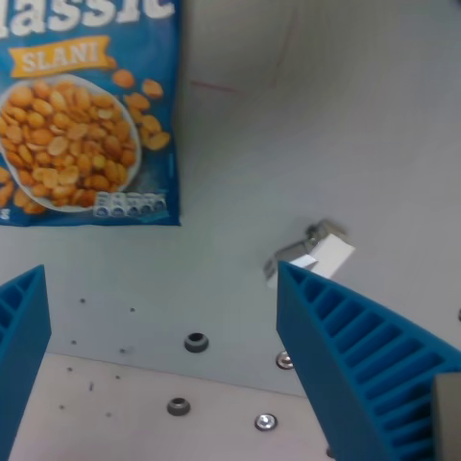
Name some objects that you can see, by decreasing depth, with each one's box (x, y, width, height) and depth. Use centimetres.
1. metal screw: [255, 414, 23, 17], 45.9 cm
2. black rubber grommet: [167, 398, 24, 19], 45.3 cm
3. metal screw: [276, 351, 18, 19], 43.6 cm
4. black rubber grommet: [184, 332, 25, 21], 43.1 cm
5. metal screw: [305, 225, 13, 19], 38.9 cm
6. small metal bracket: [263, 220, 91, 68], 37.2 cm

